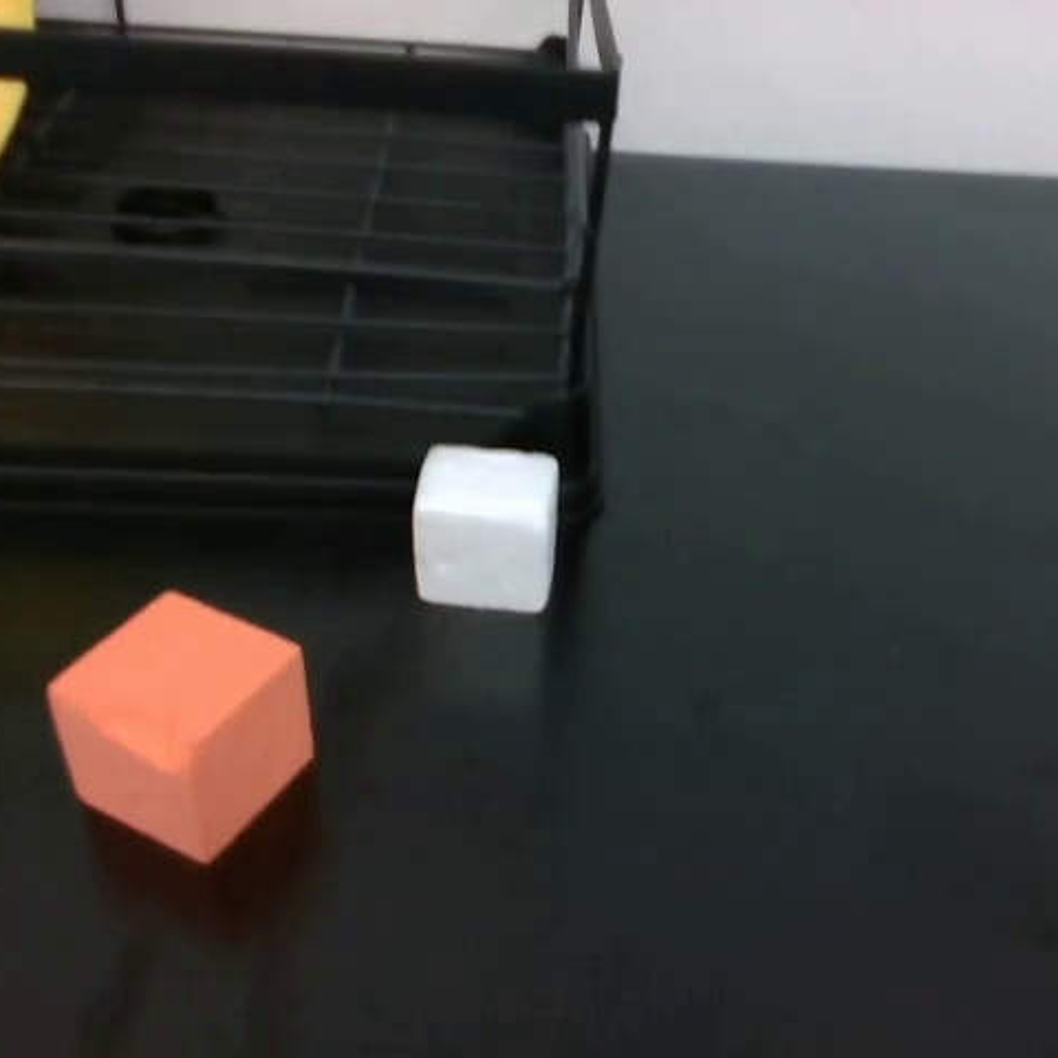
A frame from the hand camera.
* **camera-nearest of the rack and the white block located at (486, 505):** The white block
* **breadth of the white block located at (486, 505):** 4 cm
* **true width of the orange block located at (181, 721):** 5 cm
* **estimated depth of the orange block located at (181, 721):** 27 cm
